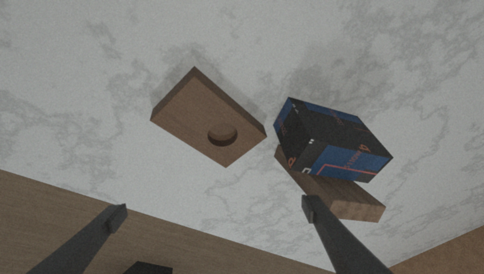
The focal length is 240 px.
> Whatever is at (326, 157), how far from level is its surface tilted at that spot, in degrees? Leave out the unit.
0
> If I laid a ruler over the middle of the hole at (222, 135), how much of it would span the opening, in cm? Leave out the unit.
2.7
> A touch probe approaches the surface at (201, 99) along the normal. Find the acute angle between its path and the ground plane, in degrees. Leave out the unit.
90
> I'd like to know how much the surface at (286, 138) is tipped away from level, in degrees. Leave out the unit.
90
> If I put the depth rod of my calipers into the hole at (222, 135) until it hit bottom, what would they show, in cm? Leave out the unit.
0.9
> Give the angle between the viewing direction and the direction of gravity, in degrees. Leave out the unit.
40
